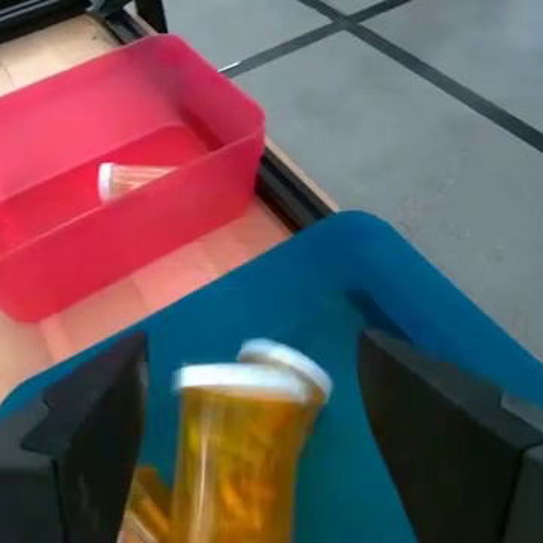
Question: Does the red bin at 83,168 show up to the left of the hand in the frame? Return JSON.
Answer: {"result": true}

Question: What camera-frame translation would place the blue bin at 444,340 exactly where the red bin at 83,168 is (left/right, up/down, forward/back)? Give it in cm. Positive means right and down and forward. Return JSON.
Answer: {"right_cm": -19.7, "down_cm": -10.6, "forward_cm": 14.2}

